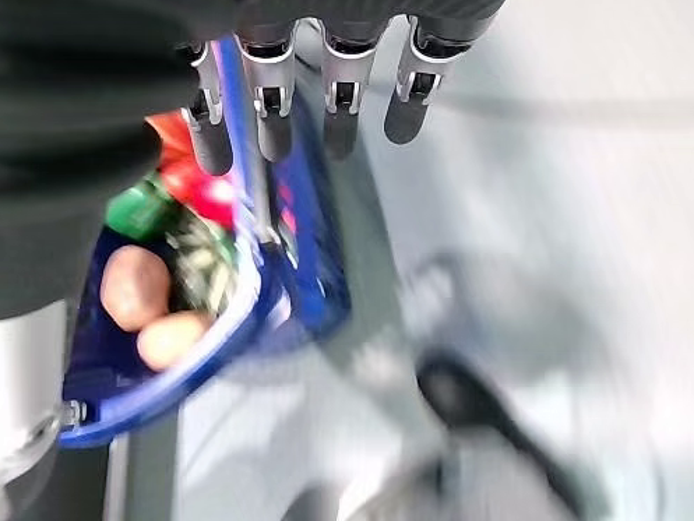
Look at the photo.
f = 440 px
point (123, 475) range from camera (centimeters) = 69.9
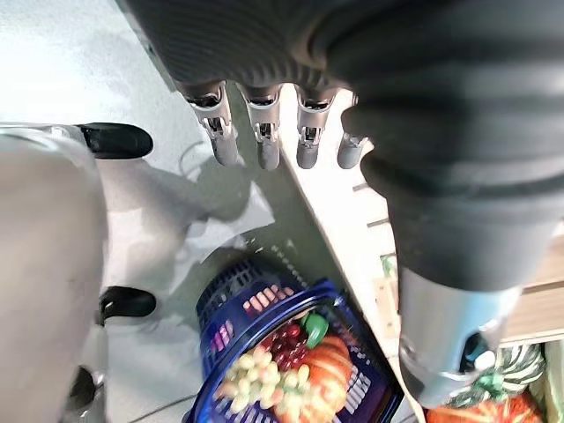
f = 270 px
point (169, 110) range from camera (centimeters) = 58.8
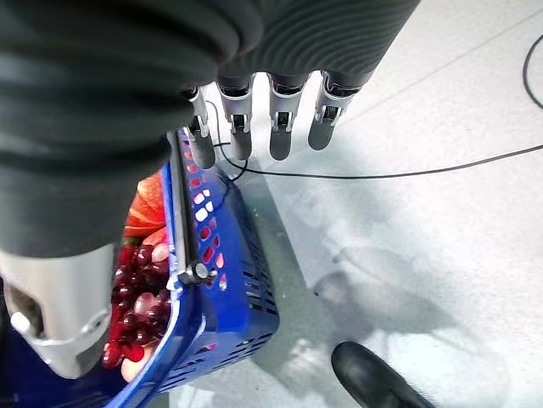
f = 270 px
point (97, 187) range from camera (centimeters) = 6.0
